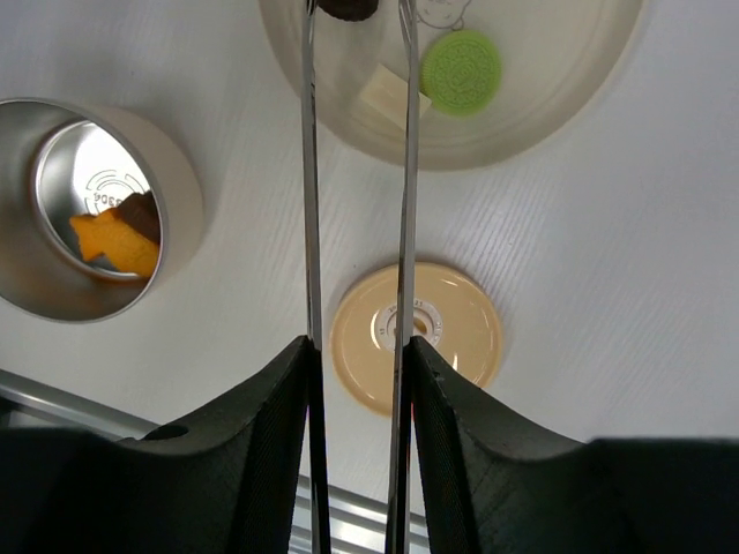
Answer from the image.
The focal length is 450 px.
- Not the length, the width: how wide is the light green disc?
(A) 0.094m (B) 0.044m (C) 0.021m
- B
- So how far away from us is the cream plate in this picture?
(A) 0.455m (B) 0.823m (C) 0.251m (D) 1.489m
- C
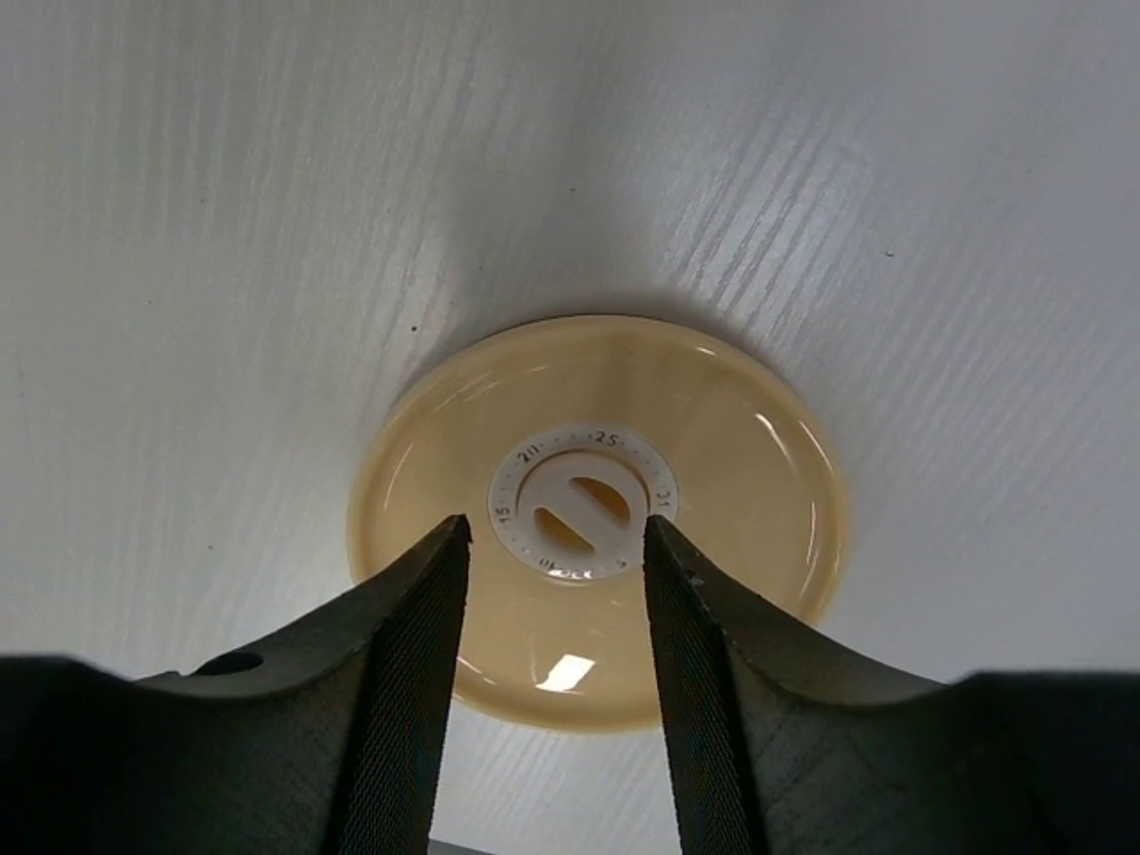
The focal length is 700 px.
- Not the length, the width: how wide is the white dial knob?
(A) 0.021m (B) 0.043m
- B
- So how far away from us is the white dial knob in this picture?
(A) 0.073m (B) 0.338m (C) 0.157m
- C
